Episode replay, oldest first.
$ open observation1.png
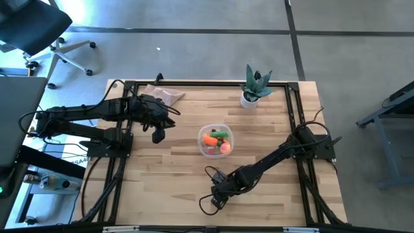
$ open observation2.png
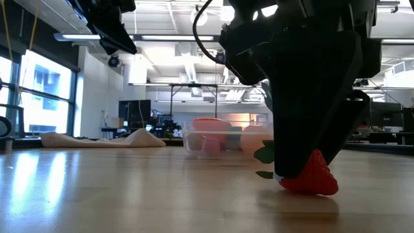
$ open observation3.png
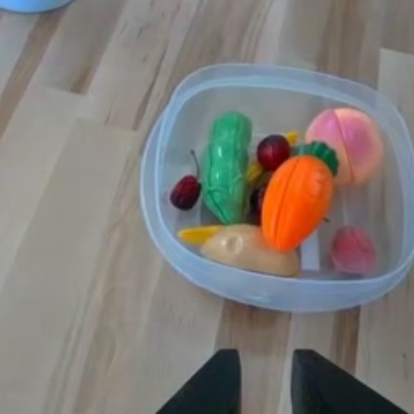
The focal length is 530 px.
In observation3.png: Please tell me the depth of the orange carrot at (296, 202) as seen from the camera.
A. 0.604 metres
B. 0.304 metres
B

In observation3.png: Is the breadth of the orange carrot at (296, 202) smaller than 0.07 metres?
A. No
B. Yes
B

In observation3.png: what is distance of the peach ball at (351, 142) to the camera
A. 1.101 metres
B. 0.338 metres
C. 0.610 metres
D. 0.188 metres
B

